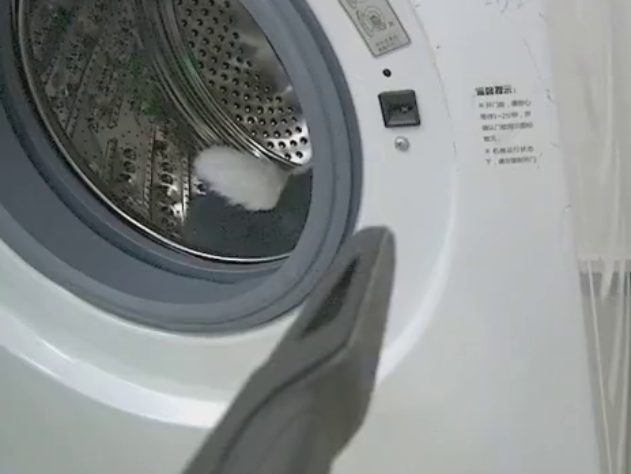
<question>I want to know how far the plush toy at (245, 195) is from the camera.</question>
<answer>~67.2 centimetres</answer>
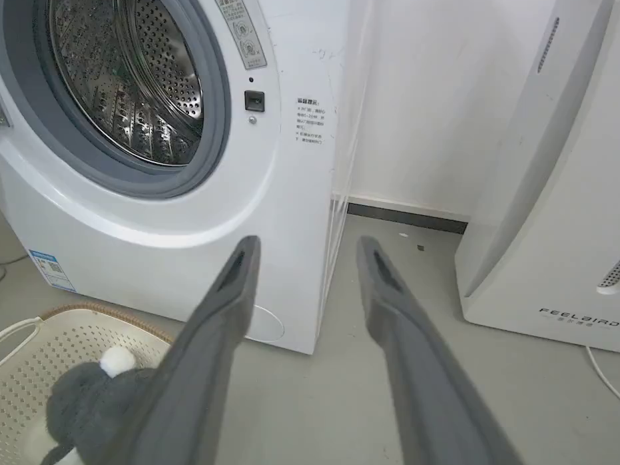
<question>I want to know how far the toy at (90, 404) is from the camera.</question>
<answer>~45.4 centimetres</answer>
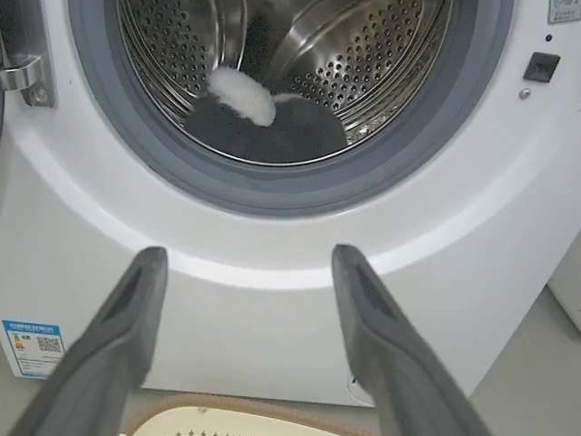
<question>I want to know how far the spot at pixel (503, 227) is from the camera.</question>
<answer>~43.7 centimetres</answer>
